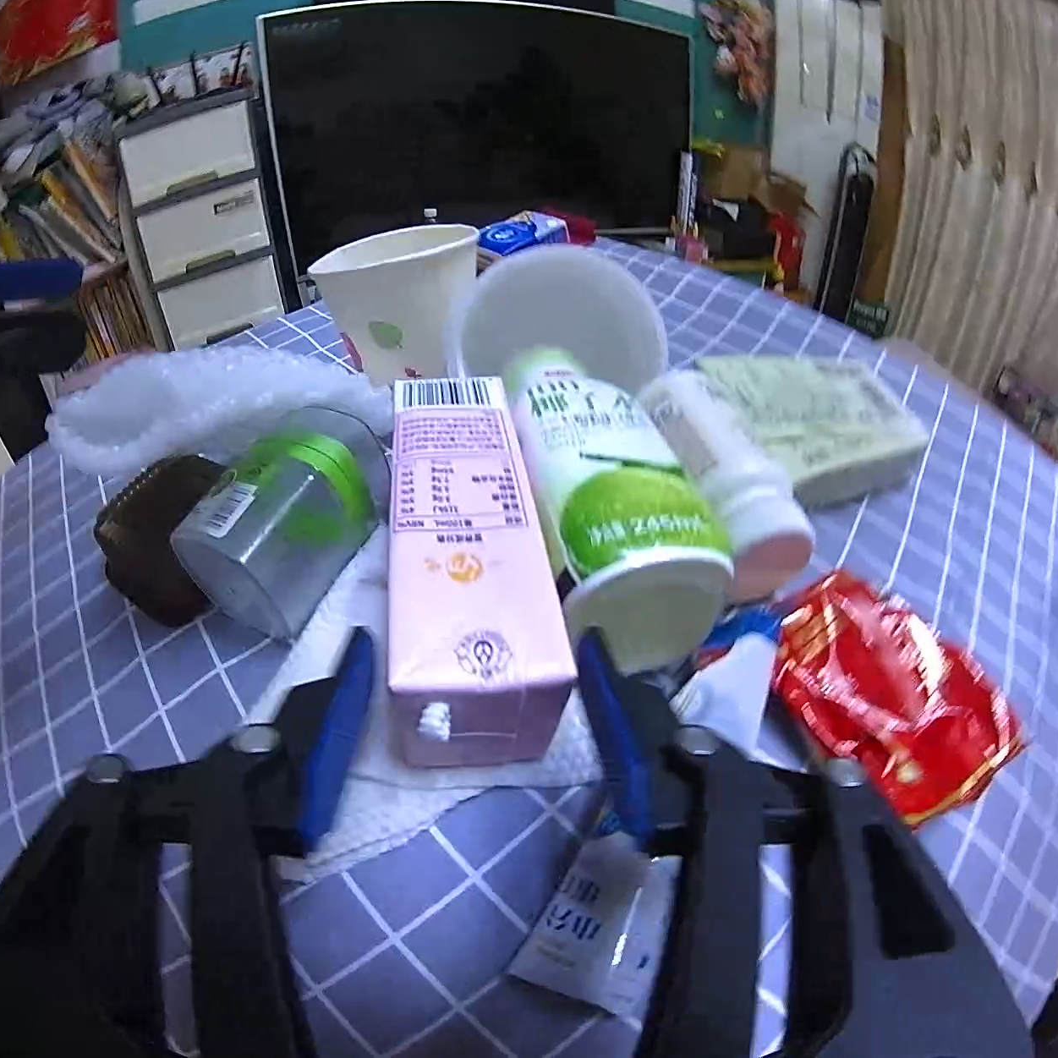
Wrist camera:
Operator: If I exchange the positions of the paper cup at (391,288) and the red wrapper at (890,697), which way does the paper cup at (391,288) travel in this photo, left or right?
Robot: Right
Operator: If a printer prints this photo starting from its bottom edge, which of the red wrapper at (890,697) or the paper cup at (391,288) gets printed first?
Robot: The red wrapper
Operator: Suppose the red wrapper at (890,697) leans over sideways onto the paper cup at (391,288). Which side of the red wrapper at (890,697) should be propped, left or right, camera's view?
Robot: Left
